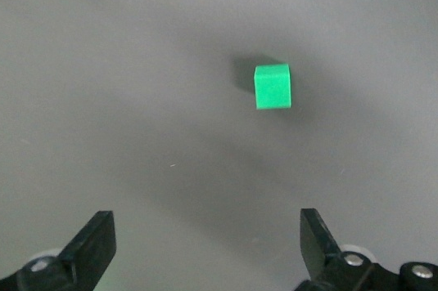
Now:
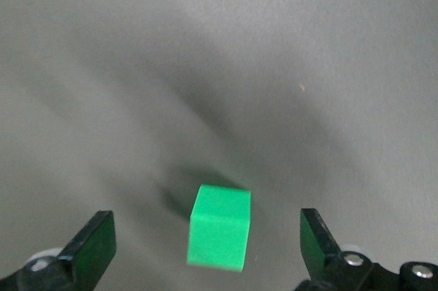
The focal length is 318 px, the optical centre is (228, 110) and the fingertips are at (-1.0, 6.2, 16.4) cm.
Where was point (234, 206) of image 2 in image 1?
[279, 70]
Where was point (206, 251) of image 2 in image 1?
[266, 99]
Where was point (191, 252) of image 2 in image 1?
[258, 101]
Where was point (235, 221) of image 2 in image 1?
[280, 75]
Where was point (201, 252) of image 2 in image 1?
[264, 100]
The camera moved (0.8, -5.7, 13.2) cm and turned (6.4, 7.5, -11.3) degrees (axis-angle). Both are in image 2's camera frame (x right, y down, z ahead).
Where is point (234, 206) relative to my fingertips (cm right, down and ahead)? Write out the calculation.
Same point in image 1: (279, 70)
Lens distortion: small
Without the rotation = (279, 70) rotated by (-6.4, -7.5, 11.3) degrees = (240, 112)
Disparity in y = 112 - 206 = -94 px
Pixels from centre = 112 - 110 = 2 px
Depth = (focal length * move down - pixels from centre * move ahead) / disparity = (318 * (-5.7) - 2 * 13.2) / (-94) = (-1812.6 - 26.4) / (-94) = -1839 / (-94) = 19.6 cm
Right of the camera = (x - centre x) * depth / focal length = (234 - 228) * 19.6 / 318 = 0.4 cm
Down from the camera = (y - centre y) * depth / focal length = (206 - 110) * 19.6 / 318 = 5.9 cm
From the fingertips = (right, down, depth) - fingertips = (0.4, 5.9, 19.6) - (-1.0, 6.2, 16.4) = (1.4, -0.3, 3.2) cm
Would closing now pinch that exact spot? no
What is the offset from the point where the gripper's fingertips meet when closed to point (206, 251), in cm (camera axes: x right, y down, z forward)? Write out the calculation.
Same point in image 1: (266, 99)
Lens distortion: small
Without the rotation = (266, 99) rotated by (-6.4, -7.5, 11.3) degrees = (222, 138)
Disparity in y = 138 - 251 = -113 px
Pixels from centre = 138 - 110 = 28 px
Depth = (focal length * move down - pixels from centre * move ahead) / disparity = (318 * (-5.7) - 28 * 13.2) / (-113) = (-1812.6 - 369.6) / (-113) = -2182.2 / (-113) = 19.3 cm
Right of the camera = (x - centre x) * depth / focal length = (206 - 228) * 19.3 / 318 = -1.3 cm
Down from the camera = (y - centre y) * depth / focal length = (251 - 110) * 19.3 / 318 = 8.6 cm
From the fingertips = (right, down, depth) - fingertips = (-1.3, 8.6, 19.3) - (-1.0, 6.2, 16.4) = (-0.3, 2.4, 2.9) cm
Would closing now pinch that exact spot? no
